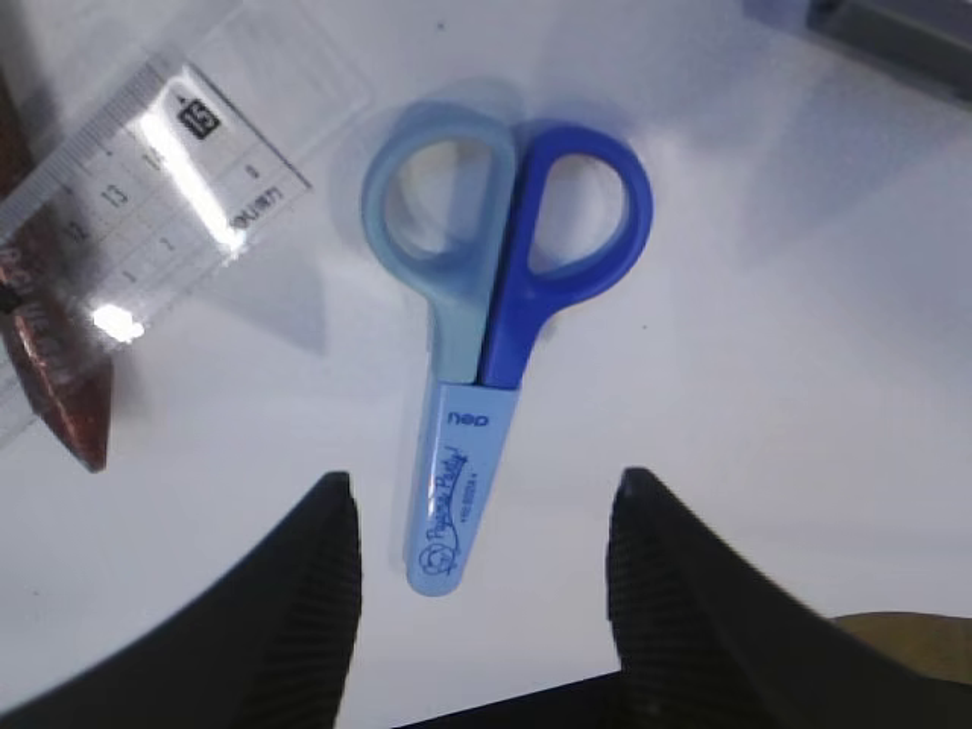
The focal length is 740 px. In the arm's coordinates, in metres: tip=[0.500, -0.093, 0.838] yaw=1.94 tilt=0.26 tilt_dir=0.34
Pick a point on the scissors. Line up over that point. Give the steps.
Scissors: pixel (491, 304)
Going straight down, the gripper lands at: (479, 349)
Gap right in the image ≈ 0.002 m
Gap up in the image ≈ 0.009 m
Image right, in the arm's axes = (cos(yaw), sin(yaw)) = (cos(1.94), sin(1.94)) = (-0.361, 0.933)
Image up, in the arm's axes = (-sin(yaw), cos(yaw)) = (-0.933, -0.361)
Move = gap right × image right + gap up × image up = 0.002 × (-0.361, 0.933) + 0.009 × (-0.933, -0.361) = (-0.009, -0.001) m
Goal = tip + move = (0.500, -0.093) + (-0.009, -0.001) = (0.491, -0.094) m
Distance to move = √((-0.009)² + (-0.001)²) = 0.009 m
Lined up to begin with (within 0.02 m)? 0.009 < 0.02, so yes
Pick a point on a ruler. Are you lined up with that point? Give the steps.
Ruler: pixel (163, 189)
Going straight down, the gripper lands at: (479, 349)
Gap right in the image ≈ -0.051 m
Gap up in the image ≈ 0.038 m
Image right, in the arm's axes = (cos(yaw), sin(yaw)) = (cos(1.94), sin(1.94)) = (-0.361, 0.933)
Image up, in the arm's axes = (-sin(yaw), cos(yaw)) = (-0.933, -0.361)
Move = gap right × image right + gap up × image up = -0.051 × (-0.361, 0.933) + 0.038 × (-0.933, -0.361) = (-0.017, -0.061) m
Goal = tip + move = (0.500, -0.093) + (-0.017, -0.061) = (0.483, -0.154) m
Distance to move = √((-0.017)² + (-0.061)²) = 0.063 m
Lined up (within 0.02 m)? 0.063 ≥ 0.02, so no
